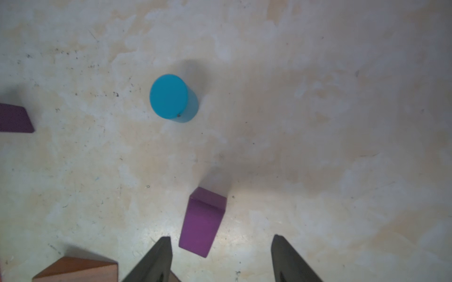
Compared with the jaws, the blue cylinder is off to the left.
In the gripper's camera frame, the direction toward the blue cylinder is up.
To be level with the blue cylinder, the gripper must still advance 0.044 m.
